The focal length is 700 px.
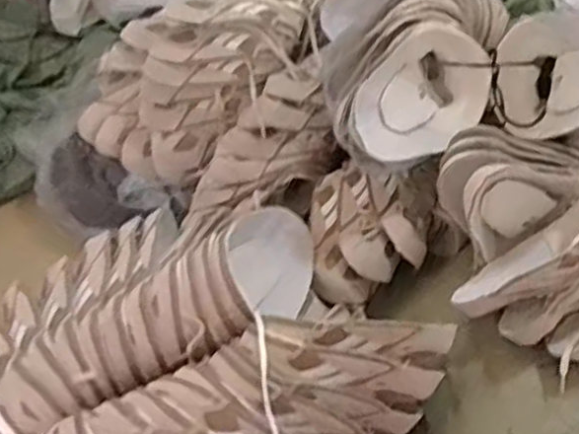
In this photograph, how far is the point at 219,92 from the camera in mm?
1196

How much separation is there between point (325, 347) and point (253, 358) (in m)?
0.09

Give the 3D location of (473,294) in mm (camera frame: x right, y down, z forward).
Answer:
(237, 98, 868)

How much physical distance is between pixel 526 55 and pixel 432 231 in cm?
31.4

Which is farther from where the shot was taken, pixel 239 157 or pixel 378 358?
pixel 239 157

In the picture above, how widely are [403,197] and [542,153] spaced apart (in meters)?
0.23

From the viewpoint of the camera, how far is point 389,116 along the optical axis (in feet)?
3.22

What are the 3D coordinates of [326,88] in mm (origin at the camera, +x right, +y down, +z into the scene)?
(65, -215, 1146)

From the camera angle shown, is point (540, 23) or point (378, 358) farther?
point (540, 23)

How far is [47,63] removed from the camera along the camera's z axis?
176.4 cm

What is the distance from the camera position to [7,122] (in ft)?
5.49

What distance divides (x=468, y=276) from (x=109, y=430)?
0.49 m

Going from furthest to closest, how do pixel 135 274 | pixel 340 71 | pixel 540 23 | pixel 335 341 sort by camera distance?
pixel 340 71
pixel 540 23
pixel 135 274
pixel 335 341

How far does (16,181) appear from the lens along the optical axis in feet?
5.21

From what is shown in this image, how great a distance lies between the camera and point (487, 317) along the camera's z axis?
2.883ft

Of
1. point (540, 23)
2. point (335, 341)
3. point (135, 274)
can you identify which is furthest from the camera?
point (540, 23)

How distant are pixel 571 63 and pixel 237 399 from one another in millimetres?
677

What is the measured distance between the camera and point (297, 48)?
1264 mm

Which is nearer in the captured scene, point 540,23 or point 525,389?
point 525,389

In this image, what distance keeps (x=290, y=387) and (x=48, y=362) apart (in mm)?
269

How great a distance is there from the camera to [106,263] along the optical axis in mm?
924

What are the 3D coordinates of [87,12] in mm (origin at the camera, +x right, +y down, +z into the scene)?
(-499, -520, 1824)

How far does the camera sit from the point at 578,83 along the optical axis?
37.70 inches
